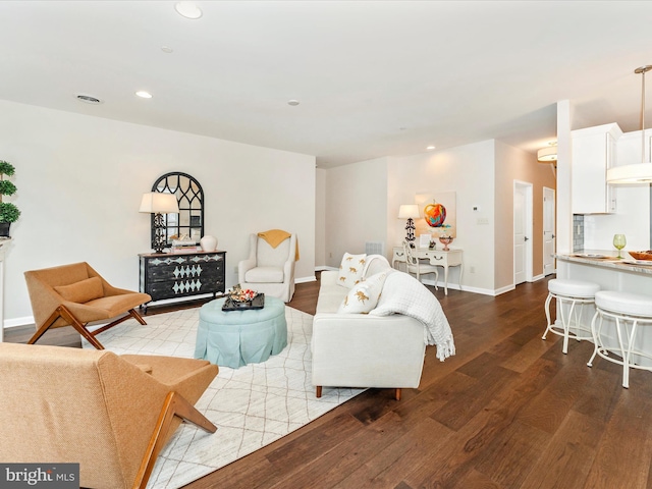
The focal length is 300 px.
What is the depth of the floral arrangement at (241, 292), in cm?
282.4
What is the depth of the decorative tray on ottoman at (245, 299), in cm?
280.3
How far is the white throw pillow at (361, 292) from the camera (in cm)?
215.3
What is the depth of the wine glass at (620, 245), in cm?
301.6
